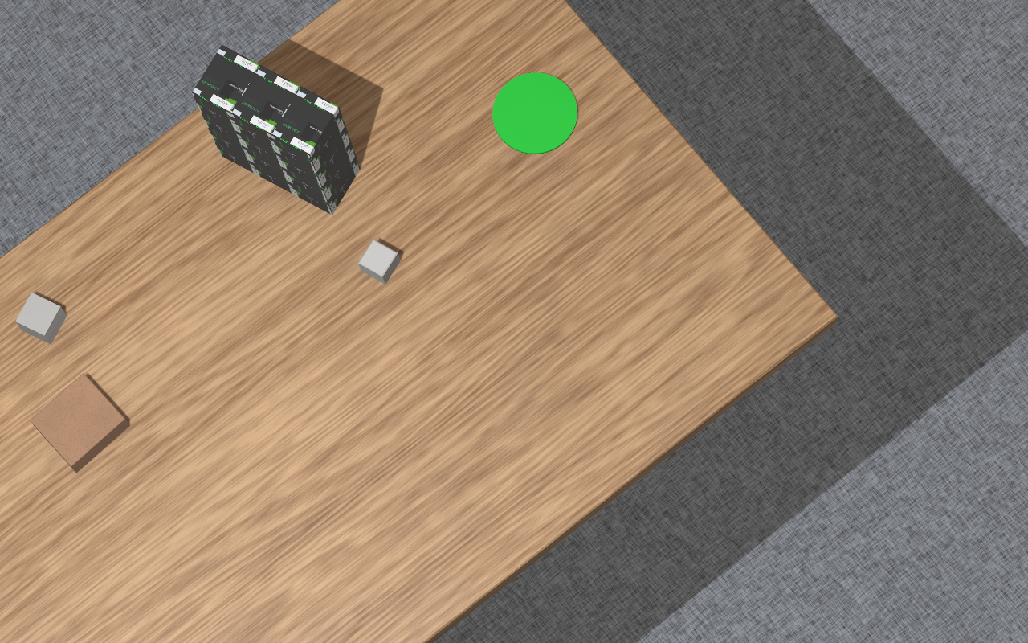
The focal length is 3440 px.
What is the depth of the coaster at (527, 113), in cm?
384.5
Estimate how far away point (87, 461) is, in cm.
381.2
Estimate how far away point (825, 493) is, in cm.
470.0
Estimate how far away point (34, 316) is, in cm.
383.0
